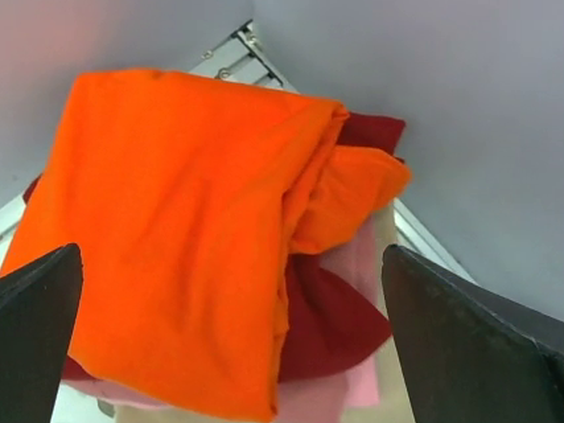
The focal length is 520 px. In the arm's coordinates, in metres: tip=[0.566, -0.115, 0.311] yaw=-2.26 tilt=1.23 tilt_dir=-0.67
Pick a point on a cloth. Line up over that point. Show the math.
Cloth: at (185, 216)
Going straight down, the gripper lands at: (248, 324)
Offset right in the image ≈ -0.041 m
Offset up in the image ≈ 0.071 m
Image right, in the arm's axes = (cos(yaw), sin(yaw)) = (cos(-2.26), sin(-2.26)) = (-0.636, -0.772)
Image up, in the arm's axes = (-sin(yaw), cos(yaw)) = (0.772, -0.636)
Move = offset right × image right + offset up × image up = -0.041 × (-0.636, -0.772) + 0.071 × (0.772, -0.636) = (0.081, -0.014) m
Target = tip + move = (0.566, -0.115) + (0.081, -0.014) = (0.647, -0.129) m
Length of the move = √(0.081² + (-0.014)²) = 0.082 m
Lined up to begin with (within 0.02 m)? 0.082 ≥ 0.02, so no
